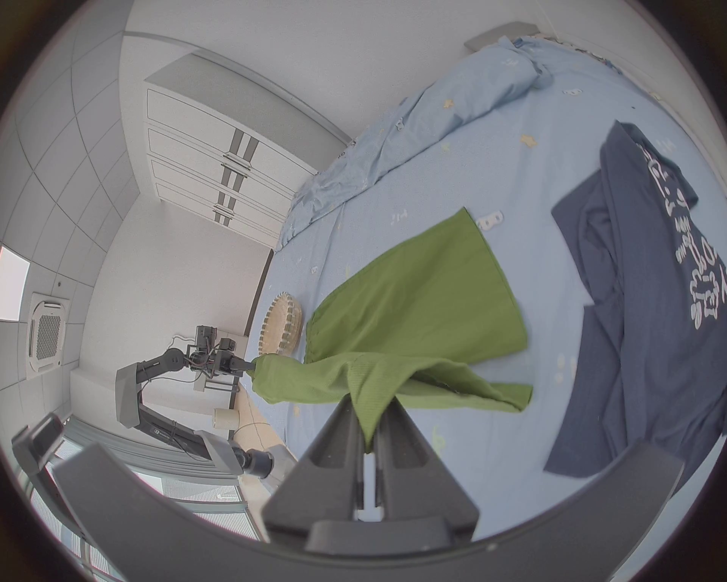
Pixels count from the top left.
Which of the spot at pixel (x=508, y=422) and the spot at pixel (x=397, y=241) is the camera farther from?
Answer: the spot at pixel (x=397, y=241)
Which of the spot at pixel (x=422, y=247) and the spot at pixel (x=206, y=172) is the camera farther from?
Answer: the spot at pixel (x=206, y=172)
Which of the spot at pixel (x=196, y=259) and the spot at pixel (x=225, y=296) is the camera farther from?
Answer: the spot at pixel (x=225, y=296)
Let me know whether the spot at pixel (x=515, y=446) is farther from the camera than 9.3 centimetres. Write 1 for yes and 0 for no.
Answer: 1
